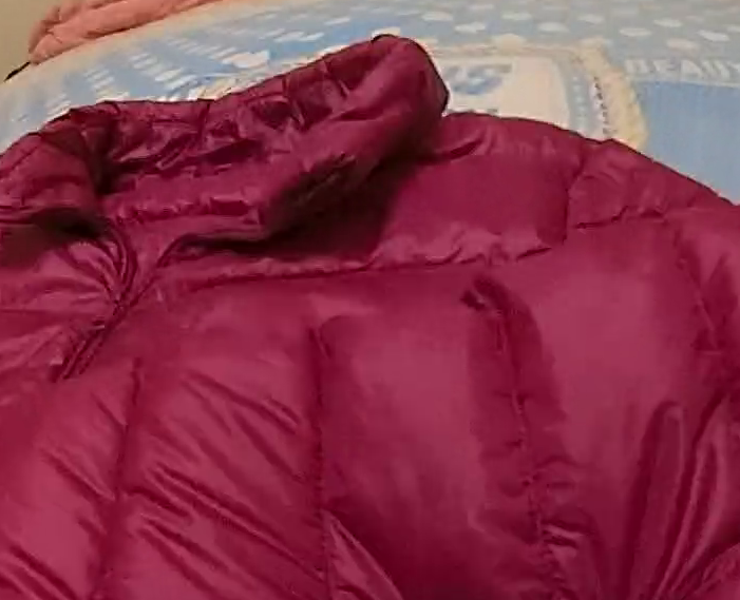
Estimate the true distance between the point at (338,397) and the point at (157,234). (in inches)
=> roughly 6.1 inches
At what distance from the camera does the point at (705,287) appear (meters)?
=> roughly 0.129 meters
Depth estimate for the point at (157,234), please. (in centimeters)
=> roughly 25.9 centimeters
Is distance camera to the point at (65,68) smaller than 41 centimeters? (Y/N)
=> N
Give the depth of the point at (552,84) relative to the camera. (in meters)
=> roughly 0.390 meters
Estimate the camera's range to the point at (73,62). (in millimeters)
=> roughly 985 millimeters
